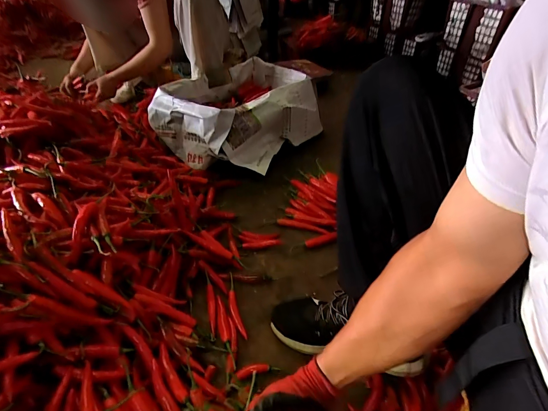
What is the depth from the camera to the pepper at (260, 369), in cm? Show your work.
Edges: (237, 379), (279, 368)
Real size across the line of sight ≈ 7.8 cm
Apparent size = √((279 - 237)² + (379 - 368)²) = 43 px
Focal length ≈ 320 px
Distance from the camera = focal length · real size / apparent size = 320 · 7.8 / 43 = 58.0 cm
